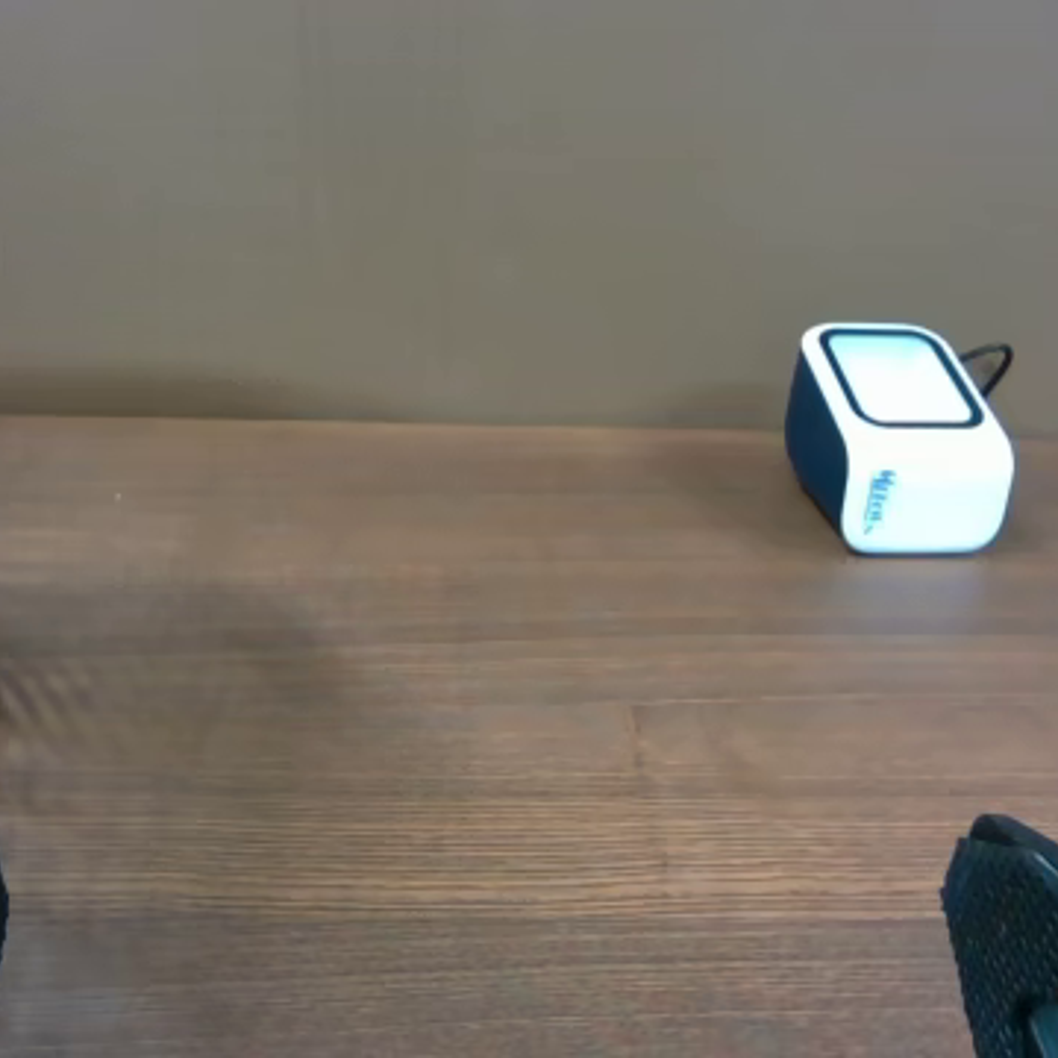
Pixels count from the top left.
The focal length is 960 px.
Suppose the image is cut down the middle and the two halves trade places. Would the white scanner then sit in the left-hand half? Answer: yes
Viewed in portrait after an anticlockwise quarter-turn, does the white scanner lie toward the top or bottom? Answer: top
